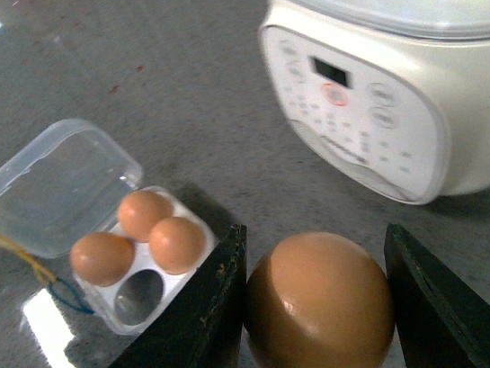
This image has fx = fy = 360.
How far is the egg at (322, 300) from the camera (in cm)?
8.7
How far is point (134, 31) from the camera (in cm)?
59.6
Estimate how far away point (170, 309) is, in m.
0.068
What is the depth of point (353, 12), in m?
0.175
